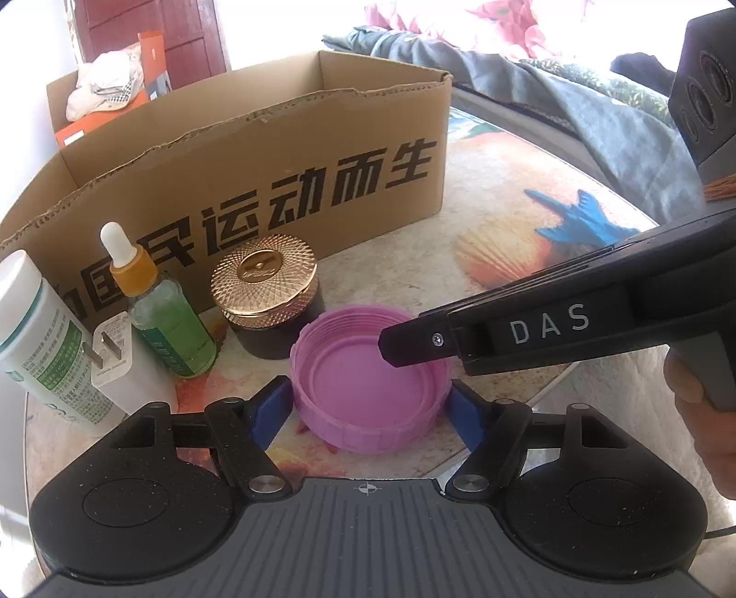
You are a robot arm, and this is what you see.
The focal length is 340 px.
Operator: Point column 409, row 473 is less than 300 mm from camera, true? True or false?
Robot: true
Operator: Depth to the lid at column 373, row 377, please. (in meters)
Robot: 0.15 m, roughly.
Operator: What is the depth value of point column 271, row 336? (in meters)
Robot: The camera is 0.16 m from point column 271, row 336.
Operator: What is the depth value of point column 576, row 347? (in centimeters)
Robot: It's roughly 6 cm from the lens.
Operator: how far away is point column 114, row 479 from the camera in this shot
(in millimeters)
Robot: Close to 50 mm.
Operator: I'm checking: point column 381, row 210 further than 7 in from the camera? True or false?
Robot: true
